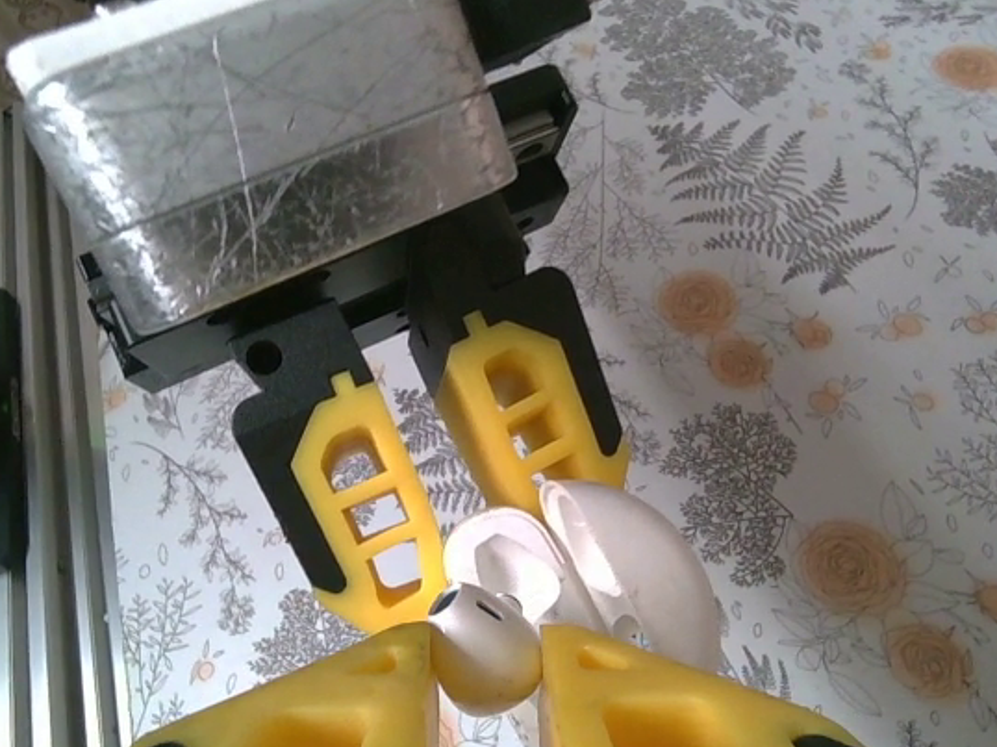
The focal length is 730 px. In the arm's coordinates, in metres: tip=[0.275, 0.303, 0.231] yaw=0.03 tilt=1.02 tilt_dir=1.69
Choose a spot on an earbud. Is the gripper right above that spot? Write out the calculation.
Earbud: pixel (486, 658)
Where the gripper would land: (487, 660)
Error right in the picture ~ 0.001 m
Error up in the picture ~ -0.002 m
Picture right, in the arm's axes = (cos(yaw), sin(yaw)) = (cos(0.03), sin(0.03)) = (1.000, 0.030)
Picture up, in the arm's axes = (-sin(yaw), cos(yaw)) = (-0.030, 1.000)
Move = error right * picture right + error up * picture up = 0.001 * (1.000, 0.030) + (-0.002) * (-0.030, 1.000) = (0.001, -0.002) m
Target = tip + move = (0.275, 0.303) + (0.001, -0.002) = (0.276, 0.301) m
Length of the move = sqrt(0.001**2 + (-0.002)**2) = 0.002 m
Lined up (within 0.02 m)? 0.002 < 0.02, so yes
